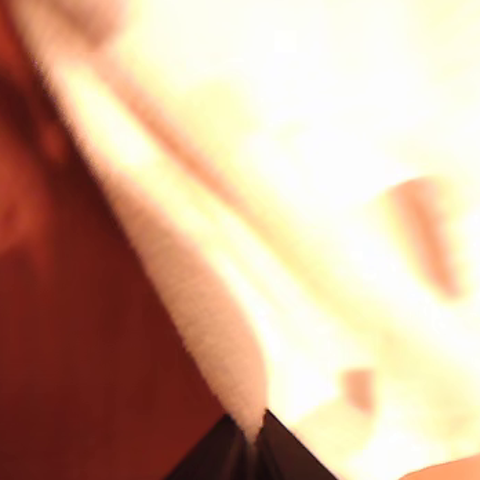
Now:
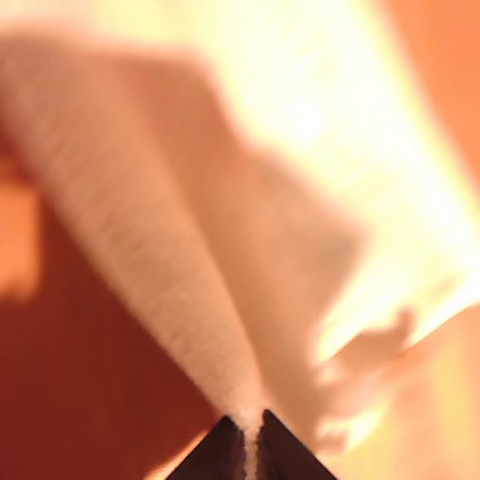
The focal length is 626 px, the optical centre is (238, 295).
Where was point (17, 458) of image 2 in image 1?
out of view
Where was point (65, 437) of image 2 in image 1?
out of view
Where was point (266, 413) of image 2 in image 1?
on the gripper
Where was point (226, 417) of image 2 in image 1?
on the gripper
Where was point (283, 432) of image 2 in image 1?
on the gripper
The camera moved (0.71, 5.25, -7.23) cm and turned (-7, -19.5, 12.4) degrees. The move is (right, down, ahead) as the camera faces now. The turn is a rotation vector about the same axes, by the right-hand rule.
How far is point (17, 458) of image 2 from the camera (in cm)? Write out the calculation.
Match in image 1: out of view, so can't triangulate
Depth ≈ 22.4 cm
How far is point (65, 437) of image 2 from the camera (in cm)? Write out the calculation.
Match in image 1: out of view, so can't triangulate
Depth ≈ 22.6 cm
